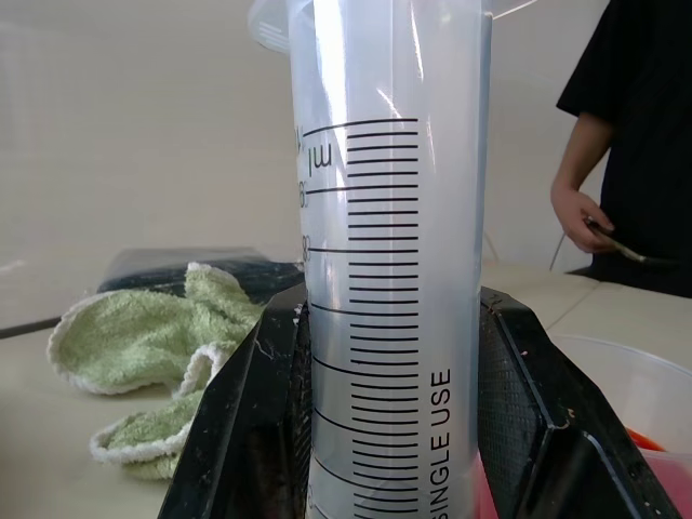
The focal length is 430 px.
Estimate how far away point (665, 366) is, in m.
0.197
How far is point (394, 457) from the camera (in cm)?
7.7
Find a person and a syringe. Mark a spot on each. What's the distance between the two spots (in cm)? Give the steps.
Person: at (638, 142), depth ≈ 79.5 cm
Syringe: at (395, 271), depth ≈ 7.1 cm
Offset across the image ≈ 58.8 cm
Depth offset = 79.5 - 7.1 = 72.4 cm
Straight-line distance = sqrt(offset across the image^2 + depth offset^2) = sqrt(58.8^2 + 72.4^2) = 93.3 cm
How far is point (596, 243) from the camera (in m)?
0.808
